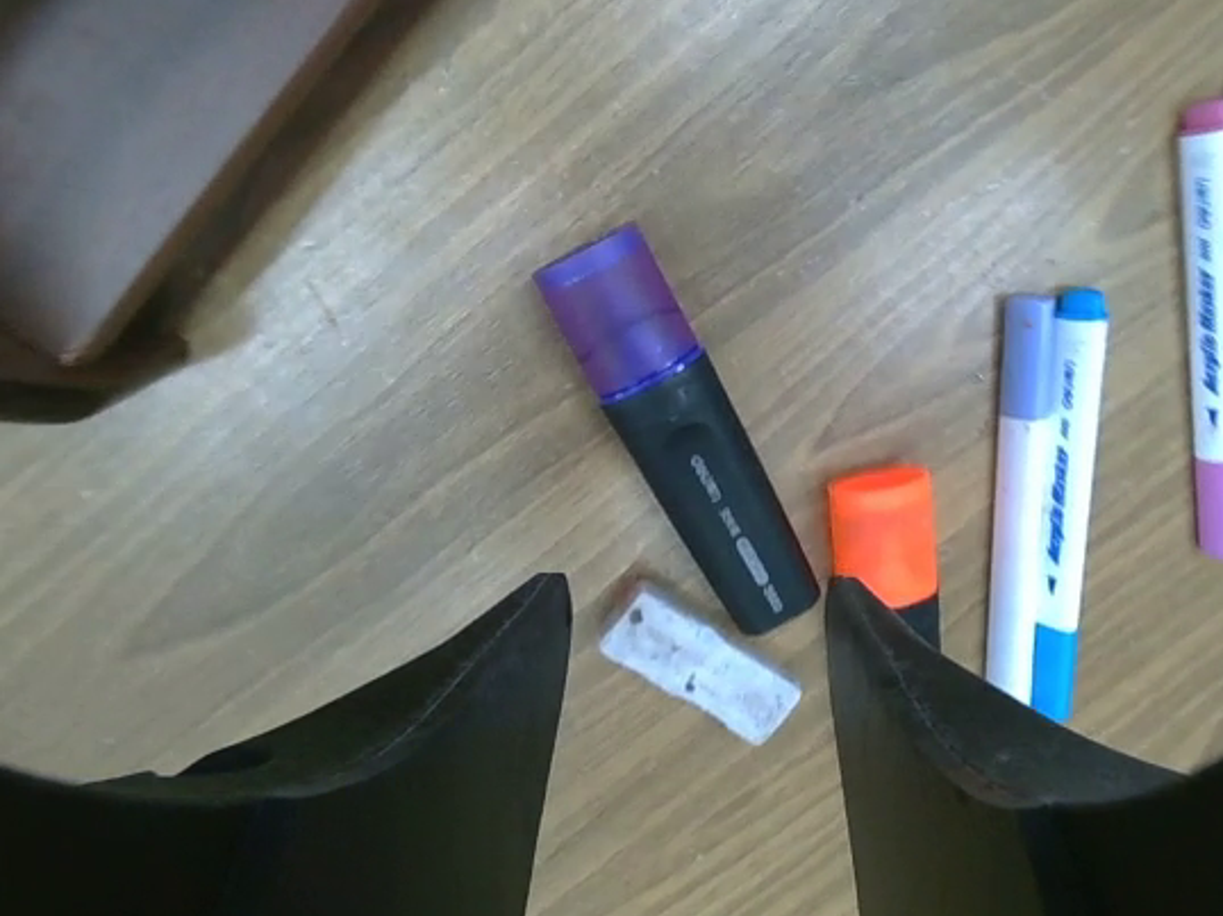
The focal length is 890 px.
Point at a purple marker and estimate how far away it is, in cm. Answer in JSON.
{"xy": [608, 296], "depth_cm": 19.3}
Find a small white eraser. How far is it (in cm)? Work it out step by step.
Pixel: (660, 642)
Opposite edges: (680, 698), (721, 635)
Apparent size = √((721 − 680)² + (698 − 635)²) = 75 px
True size ≈ 2.0 cm
Distance = focal length × true size ÷ apparent size = 890 × 2.0 ÷ 75 = 23.7 cm
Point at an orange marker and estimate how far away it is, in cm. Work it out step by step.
Pixel: (880, 508)
Opposite edges: (832, 561), (934, 555)
Apparent size = √((934 − 832)² + (561 − 555)²) = 102 px
True size ≈ 2.6 cm
Distance = focal length × true size ÷ apparent size = 890 × 2.6 ÷ 102 = 22.7 cm
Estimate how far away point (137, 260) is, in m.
0.151
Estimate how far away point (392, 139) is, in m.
0.192
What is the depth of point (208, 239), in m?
0.191
